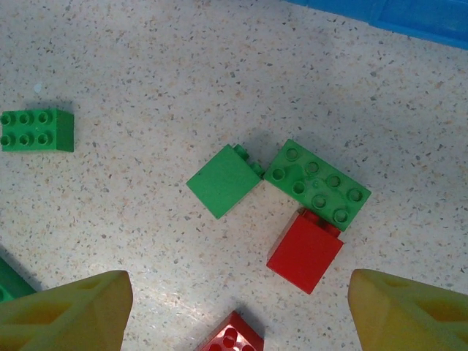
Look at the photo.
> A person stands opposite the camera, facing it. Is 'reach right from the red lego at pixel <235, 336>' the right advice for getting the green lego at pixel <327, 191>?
no
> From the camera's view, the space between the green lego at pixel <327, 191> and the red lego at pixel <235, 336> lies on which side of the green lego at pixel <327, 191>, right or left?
left
